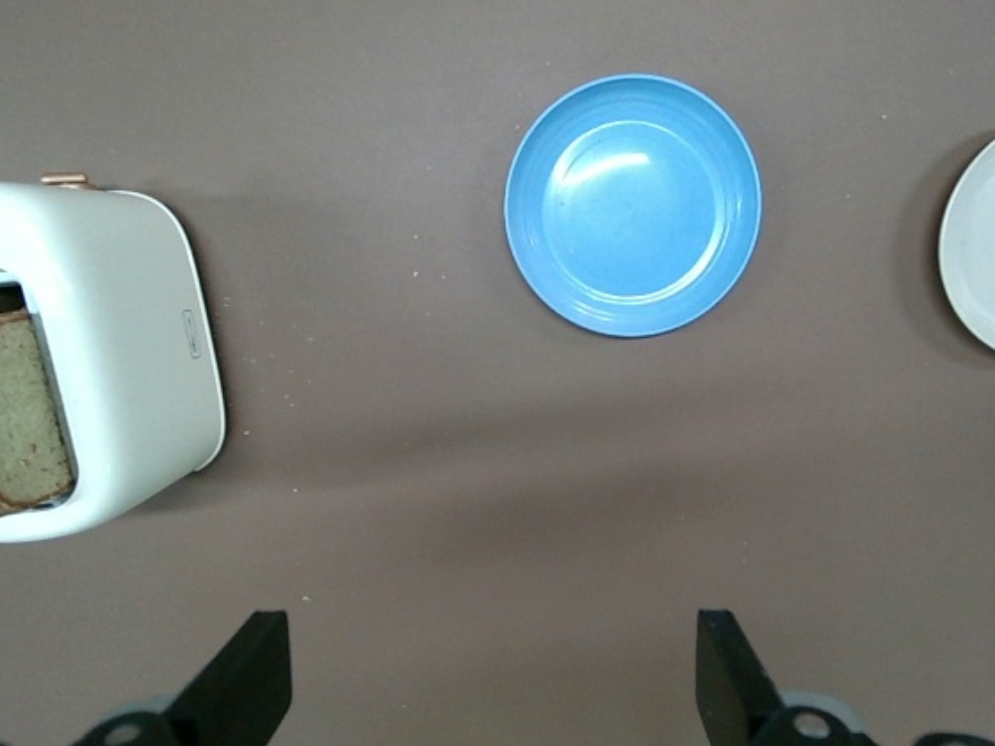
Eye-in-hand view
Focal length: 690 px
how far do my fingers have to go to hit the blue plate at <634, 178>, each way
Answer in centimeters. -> Right: 8.5 centimetres, up: 17.4 centimetres, forward: 39.8 centimetres
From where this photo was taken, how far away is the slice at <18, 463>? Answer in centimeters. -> 38.3 centimetres
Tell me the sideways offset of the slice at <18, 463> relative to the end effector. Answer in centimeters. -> Left: 28.2 centimetres
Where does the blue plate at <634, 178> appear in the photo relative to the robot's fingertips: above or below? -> Above
